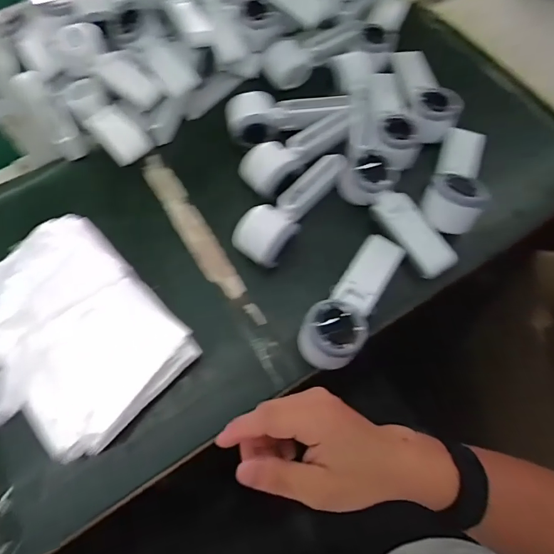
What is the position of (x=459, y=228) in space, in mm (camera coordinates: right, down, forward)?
(203, -58, 479)

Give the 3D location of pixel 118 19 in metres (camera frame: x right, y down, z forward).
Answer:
(-0.222, -0.360, 0.529)

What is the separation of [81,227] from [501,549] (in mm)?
514

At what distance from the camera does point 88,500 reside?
1.418 feet

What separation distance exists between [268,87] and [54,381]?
1.533 ft

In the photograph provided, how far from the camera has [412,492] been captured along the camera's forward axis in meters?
0.344

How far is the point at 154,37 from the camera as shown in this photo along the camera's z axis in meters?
0.541

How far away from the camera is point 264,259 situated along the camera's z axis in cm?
47.2

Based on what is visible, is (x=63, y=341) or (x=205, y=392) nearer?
(x=63, y=341)

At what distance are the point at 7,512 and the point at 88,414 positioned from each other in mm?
122

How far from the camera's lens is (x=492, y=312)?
0.874 metres

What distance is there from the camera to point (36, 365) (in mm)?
401

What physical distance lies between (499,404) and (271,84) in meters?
0.815

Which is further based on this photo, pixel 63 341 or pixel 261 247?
pixel 261 247

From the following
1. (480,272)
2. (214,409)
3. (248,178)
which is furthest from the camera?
(480,272)

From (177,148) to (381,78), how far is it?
0.306 meters

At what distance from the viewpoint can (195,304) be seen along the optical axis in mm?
482

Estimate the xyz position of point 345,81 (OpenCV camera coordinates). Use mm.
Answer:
(94, -272, 555)

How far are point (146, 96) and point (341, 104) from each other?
0.846ft

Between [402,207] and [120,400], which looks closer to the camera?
[120,400]

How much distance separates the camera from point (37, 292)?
0.430 metres

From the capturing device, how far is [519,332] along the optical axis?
0.834m

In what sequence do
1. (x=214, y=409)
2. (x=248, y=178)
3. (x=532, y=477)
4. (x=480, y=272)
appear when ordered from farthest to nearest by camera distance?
(x=480, y=272) → (x=248, y=178) → (x=214, y=409) → (x=532, y=477)
